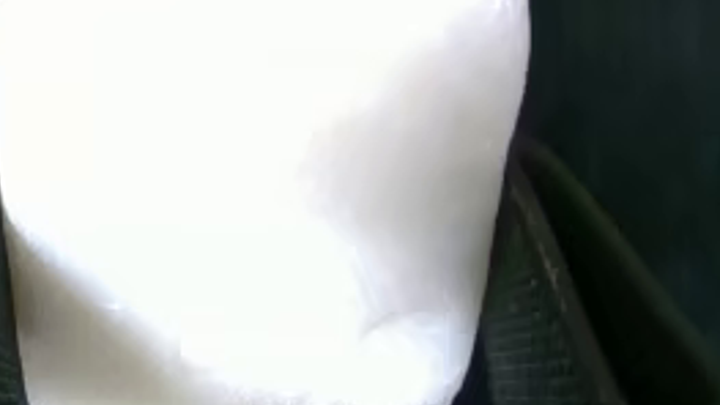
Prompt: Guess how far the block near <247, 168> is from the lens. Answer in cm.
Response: 9.4 centimeters

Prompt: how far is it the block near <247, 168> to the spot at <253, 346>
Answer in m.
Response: 0.023 meters

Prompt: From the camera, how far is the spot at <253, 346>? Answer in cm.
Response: 10.3 centimeters

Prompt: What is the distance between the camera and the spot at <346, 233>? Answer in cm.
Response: 10.0 centimeters

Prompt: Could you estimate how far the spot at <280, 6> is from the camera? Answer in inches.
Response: 3.5 inches

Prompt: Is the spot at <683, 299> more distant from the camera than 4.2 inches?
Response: yes

